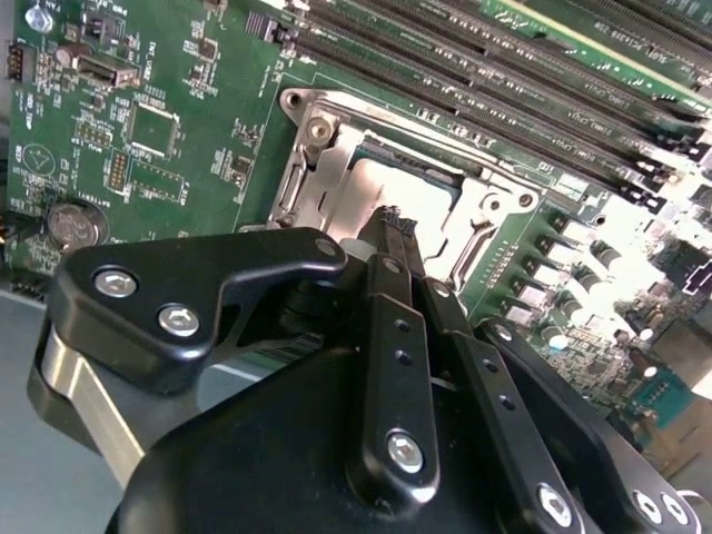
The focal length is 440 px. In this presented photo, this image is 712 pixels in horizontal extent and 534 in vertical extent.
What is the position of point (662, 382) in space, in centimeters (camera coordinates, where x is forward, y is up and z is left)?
(20.2, -5.5, -14.3)

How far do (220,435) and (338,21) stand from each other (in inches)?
5.09

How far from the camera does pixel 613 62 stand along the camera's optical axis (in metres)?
0.142

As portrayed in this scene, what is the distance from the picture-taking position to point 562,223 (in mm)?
169

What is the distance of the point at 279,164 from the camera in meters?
0.166

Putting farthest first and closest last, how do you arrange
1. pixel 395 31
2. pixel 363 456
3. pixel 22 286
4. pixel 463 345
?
pixel 22 286 > pixel 395 31 > pixel 463 345 > pixel 363 456

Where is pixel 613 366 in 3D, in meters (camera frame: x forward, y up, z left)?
(0.204, -0.048, -0.121)

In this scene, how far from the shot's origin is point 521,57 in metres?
0.143

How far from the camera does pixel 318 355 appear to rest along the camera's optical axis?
3.38 inches

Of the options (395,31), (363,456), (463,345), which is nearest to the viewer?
(363,456)

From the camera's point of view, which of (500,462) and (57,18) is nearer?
(500,462)

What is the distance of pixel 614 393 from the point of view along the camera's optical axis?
0.210 m

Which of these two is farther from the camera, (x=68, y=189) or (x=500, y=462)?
(x=68, y=189)

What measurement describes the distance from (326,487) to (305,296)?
0.175ft

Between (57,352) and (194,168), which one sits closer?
(57,352)

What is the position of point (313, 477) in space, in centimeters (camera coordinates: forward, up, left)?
(6.2, -3.0, 0.6)

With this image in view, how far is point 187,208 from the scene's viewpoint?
0.175 m

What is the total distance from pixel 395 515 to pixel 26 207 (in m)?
0.192

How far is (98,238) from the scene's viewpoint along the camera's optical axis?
17.7 cm

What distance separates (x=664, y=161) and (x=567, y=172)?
3.1 cm

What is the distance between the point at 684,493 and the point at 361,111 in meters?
0.208

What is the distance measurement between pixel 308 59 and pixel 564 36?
0.083 meters

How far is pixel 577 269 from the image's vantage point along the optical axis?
18.2 cm
